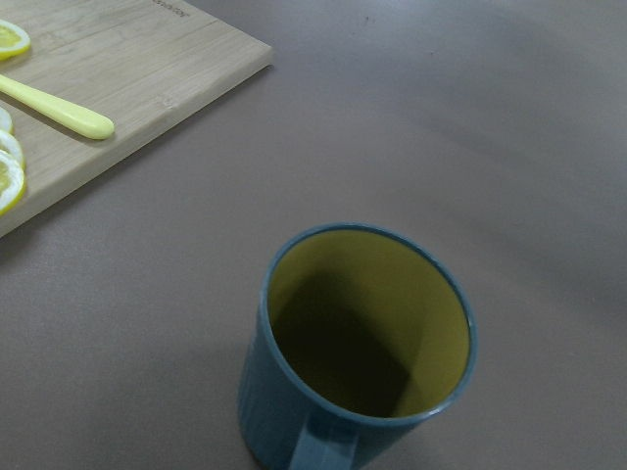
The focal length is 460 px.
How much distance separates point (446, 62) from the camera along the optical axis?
1.796ft

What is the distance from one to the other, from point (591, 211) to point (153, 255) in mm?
378

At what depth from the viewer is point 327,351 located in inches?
9.48

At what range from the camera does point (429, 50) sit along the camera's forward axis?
55.6 cm

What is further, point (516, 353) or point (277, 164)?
point (277, 164)

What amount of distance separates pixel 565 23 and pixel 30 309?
88.2cm

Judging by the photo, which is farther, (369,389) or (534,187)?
(534,187)

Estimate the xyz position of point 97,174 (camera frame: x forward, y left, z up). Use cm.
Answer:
(29.5, 14.0, 4.1)

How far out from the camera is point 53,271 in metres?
0.25

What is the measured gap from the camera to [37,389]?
0.21 meters

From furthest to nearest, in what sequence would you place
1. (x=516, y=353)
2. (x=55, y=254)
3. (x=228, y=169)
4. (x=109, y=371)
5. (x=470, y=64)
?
(x=470, y=64)
(x=228, y=169)
(x=516, y=353)
(x=55, y=254)
(x=109, y=371)

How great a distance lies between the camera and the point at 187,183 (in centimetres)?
31.3

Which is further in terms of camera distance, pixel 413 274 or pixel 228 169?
pixel 228 169

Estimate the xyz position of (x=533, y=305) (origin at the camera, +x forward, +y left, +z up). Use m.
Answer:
(0.320, -0.154, -0.047)

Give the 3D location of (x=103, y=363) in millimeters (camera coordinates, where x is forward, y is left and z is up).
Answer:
(222, 102, -61)

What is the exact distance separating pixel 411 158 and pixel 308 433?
0.30 metres

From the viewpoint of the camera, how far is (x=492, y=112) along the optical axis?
49.2 centimetres

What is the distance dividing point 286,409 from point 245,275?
12.6 cm

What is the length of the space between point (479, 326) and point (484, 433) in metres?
0.07

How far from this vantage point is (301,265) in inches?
7.67

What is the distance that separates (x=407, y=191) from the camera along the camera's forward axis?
0.37 meters

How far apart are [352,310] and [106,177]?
0.19 meters

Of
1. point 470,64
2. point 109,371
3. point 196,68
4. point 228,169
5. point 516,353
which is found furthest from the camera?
point 470,64
